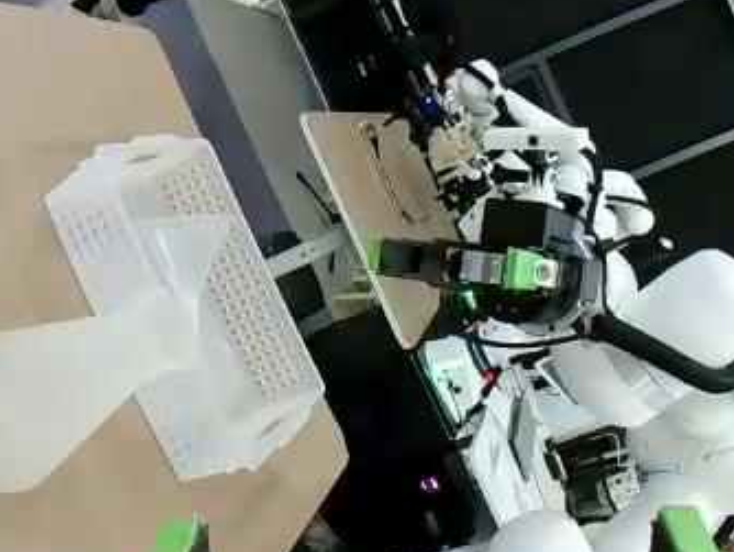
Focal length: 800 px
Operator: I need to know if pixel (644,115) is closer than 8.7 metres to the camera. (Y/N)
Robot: Y
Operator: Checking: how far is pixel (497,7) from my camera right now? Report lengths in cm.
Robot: Its depth is about 429.5 centimetres.
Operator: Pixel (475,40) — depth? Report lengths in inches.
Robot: I'd say 172.2 inches.
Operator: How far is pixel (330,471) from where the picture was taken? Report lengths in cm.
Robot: Depth: 91.1 centimetres.
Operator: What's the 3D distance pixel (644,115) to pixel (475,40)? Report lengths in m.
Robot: Roughly 1.053 metres in a straight line.
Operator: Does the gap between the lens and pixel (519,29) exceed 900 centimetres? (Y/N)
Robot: N
